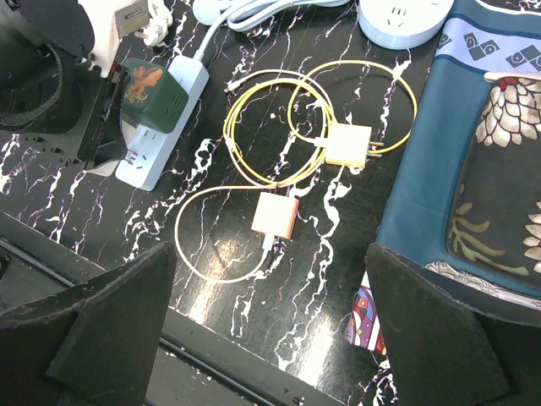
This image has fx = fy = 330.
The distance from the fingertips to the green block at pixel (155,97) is 26.5 centimeters.
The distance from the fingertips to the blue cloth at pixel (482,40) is 37.2 centimeters.
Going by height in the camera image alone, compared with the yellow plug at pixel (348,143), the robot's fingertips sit lower.
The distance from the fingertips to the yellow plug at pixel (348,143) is 22.8 centimeters.
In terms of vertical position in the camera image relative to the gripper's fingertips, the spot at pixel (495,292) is further down.
